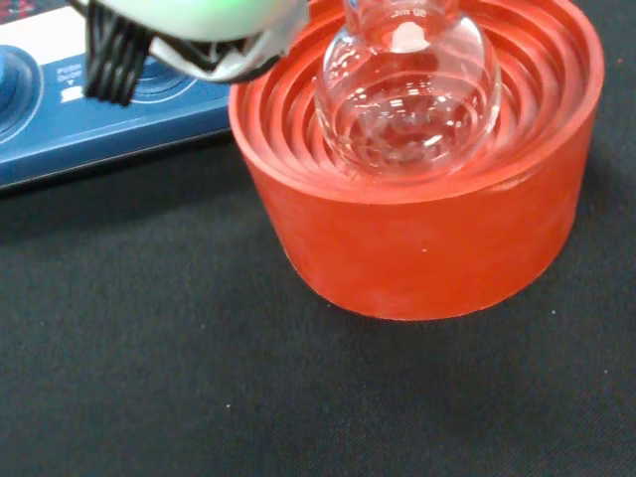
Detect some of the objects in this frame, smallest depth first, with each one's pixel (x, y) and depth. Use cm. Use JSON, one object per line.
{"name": "red flask stand", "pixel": [463, 242], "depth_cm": 14.1}
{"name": "clear glass flask", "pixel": [406, 89], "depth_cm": 15.5}

